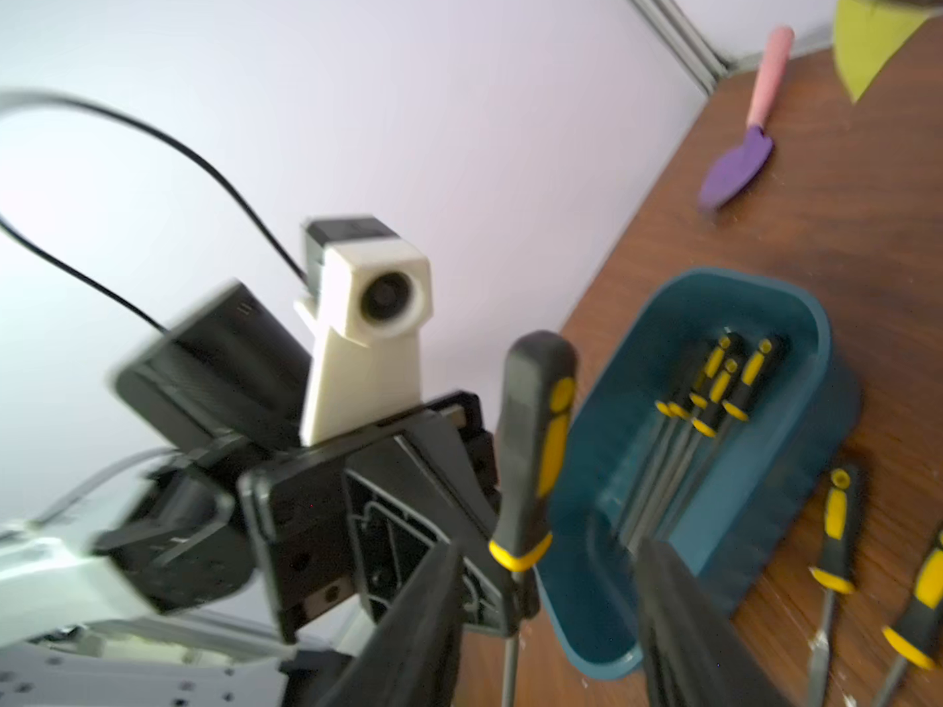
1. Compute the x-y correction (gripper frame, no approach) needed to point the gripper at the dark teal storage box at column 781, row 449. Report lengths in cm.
right by 12.3 centimetres, down by 6.8 centimetres
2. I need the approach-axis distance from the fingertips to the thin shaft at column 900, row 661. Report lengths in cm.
5.5 centimetres
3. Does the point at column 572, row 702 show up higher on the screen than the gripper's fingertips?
no
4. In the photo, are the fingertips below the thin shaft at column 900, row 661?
no
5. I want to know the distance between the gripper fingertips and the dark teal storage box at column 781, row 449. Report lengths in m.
0.179 metres
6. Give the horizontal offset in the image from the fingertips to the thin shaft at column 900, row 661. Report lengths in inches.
right by 6.5 inches
